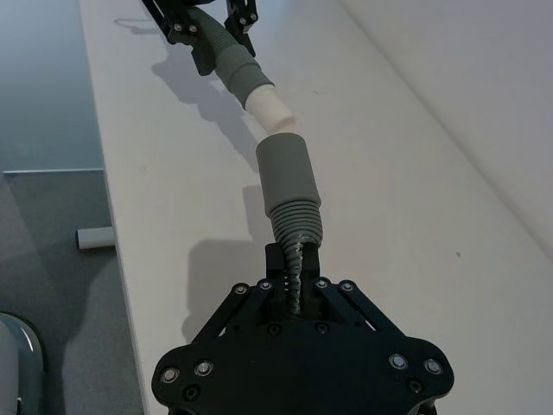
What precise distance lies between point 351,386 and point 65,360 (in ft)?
4.056

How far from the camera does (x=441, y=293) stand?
340mm

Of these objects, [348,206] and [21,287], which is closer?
[348,206]

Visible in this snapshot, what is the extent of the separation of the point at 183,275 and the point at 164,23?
172mm

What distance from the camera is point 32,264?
1.170 metres

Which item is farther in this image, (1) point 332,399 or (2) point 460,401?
(2) point 460,401

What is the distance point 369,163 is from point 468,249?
15.2 cm

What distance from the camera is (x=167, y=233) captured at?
0.868 feet

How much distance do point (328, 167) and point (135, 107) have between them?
21.6cm

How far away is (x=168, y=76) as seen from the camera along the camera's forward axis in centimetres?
38.2

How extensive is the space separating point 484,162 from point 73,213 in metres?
1.377

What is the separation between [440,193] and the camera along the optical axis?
43.0 centimetres

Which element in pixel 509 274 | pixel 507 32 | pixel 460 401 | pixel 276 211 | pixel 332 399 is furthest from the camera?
pixel 507 32

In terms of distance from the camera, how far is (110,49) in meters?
0.373

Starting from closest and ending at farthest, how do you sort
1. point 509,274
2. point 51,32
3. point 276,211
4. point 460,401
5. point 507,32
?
point 276,211
point 460,401
point 509,274
point 507,32
point 51,32

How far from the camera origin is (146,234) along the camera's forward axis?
25.7cm

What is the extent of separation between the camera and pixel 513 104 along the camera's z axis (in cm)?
54.0

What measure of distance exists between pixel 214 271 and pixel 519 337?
320 mm

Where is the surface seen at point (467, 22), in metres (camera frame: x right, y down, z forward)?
(0.323, -0.316, 0.573)

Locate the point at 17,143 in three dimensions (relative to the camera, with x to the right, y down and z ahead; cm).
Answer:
(-98.5, -24.3, 126.9)

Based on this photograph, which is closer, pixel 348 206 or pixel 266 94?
pixel 266 94

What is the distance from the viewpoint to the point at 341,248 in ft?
1.094

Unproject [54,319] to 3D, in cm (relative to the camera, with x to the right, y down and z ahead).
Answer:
(-72.7, 36.3, 108.9)
